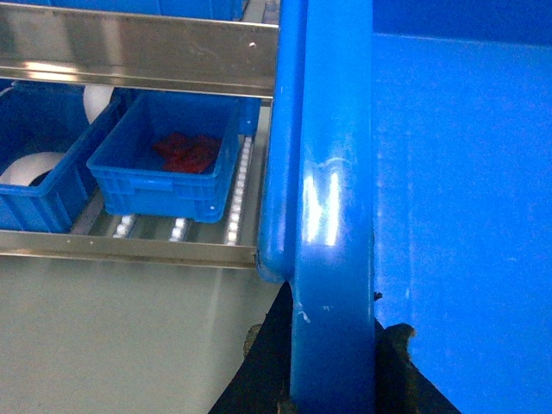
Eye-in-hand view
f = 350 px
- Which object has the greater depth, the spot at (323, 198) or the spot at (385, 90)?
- the spot at (385, 90)
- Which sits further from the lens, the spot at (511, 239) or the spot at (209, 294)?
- the spot at (209, 294)
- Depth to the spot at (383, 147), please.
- 244 mm
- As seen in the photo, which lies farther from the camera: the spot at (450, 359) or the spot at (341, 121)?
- the spot at (450, 359)
